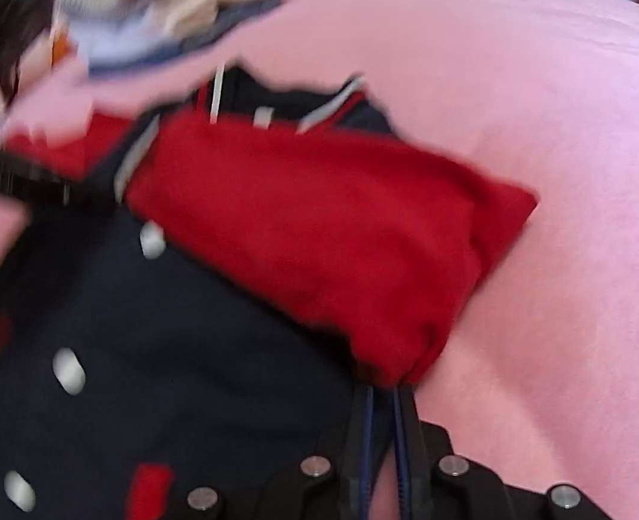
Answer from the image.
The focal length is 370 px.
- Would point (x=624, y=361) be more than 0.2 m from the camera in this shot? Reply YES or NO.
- NO
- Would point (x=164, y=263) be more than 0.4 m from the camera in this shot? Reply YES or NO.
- NO
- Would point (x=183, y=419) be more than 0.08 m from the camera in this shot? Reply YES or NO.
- YES
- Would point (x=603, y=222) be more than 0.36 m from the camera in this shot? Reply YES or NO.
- NO
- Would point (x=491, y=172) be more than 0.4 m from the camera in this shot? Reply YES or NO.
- NO
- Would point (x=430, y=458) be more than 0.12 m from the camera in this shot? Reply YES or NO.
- NO
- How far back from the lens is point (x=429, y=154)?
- 0.171 m
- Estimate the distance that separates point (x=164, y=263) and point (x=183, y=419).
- 0.081 m
